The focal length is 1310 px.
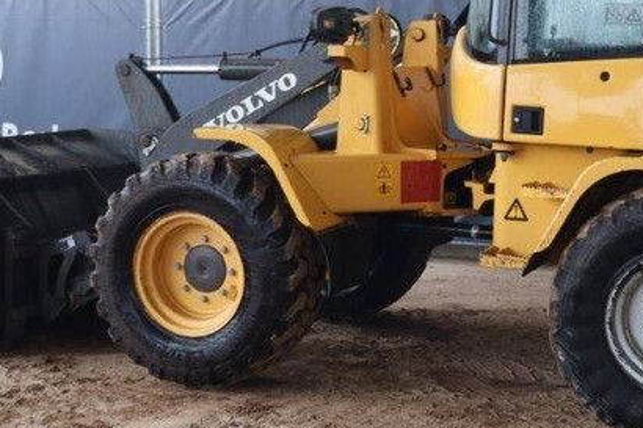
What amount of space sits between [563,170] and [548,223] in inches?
9.4

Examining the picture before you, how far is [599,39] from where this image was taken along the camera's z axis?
17.1ft

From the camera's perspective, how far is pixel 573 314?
521 cm

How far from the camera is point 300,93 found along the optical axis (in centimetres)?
645

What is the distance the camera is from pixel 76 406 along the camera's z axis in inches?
230

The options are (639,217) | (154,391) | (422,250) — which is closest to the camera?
(639,217)

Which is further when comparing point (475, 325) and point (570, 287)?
point (475, 325)

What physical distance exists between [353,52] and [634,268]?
164 centimetres

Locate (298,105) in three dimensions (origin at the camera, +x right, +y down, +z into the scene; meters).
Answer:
(-0.11, -0.54, 6.50)

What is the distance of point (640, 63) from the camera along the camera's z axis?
5121mm

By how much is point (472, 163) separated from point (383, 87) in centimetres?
58

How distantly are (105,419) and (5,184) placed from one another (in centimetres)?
167

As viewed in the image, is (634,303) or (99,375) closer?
(634,303)

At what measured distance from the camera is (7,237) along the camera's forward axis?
21.8ft

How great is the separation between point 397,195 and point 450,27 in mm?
1376

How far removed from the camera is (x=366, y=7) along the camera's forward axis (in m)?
9.68

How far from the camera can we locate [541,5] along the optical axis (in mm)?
5311

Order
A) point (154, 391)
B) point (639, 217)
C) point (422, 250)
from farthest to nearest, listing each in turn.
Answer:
point (422, 250), point (154, 391), point (639, 217)

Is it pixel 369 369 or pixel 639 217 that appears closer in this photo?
pixel 639 217

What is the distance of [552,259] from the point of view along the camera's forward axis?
5811 millimetres

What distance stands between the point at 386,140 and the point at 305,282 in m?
0.76

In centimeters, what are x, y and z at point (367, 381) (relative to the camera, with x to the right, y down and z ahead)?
(22, 78, 626)

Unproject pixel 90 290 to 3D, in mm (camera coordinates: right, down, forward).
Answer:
(-1139, 373, 6679)
